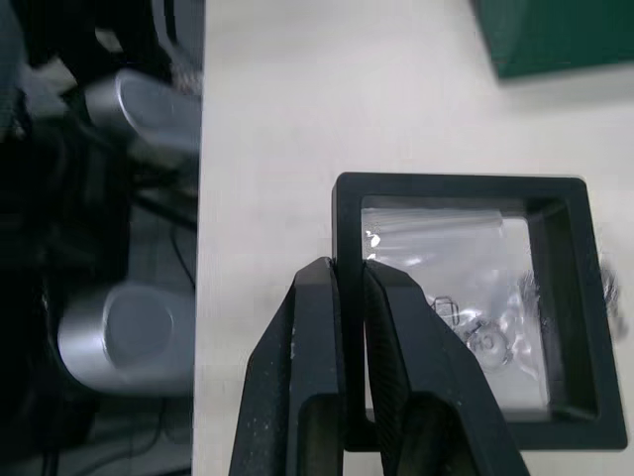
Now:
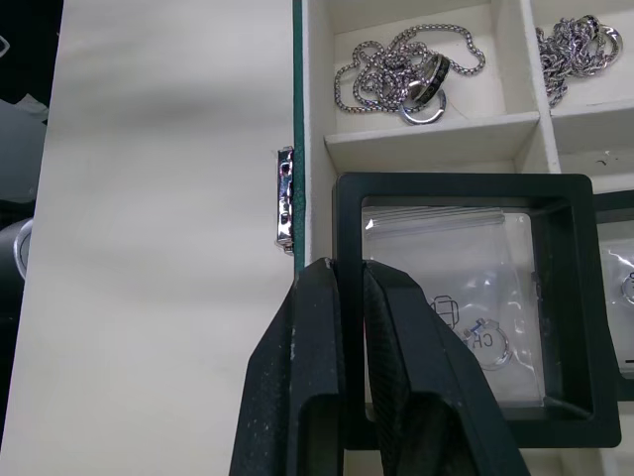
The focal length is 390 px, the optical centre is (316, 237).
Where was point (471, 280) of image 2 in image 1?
moved
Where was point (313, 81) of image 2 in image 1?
out of view
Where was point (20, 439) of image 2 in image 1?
[223, 85]
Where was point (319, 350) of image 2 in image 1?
on the gripper
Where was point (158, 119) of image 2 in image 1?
out of view
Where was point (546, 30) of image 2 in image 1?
out of view
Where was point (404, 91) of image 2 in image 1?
out of view
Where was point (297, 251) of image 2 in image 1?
out of view
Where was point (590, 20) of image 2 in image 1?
out of view
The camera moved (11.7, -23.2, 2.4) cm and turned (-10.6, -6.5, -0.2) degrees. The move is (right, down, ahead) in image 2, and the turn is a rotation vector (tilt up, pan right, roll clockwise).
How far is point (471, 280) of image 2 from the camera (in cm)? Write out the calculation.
In image 1: it moved, so can't triangulate
Estimated depth: about 10.7 cm
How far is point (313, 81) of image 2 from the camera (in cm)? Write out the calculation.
In image 1: out of view, so can't triangulate
Estimated depth: about 13.5 cm
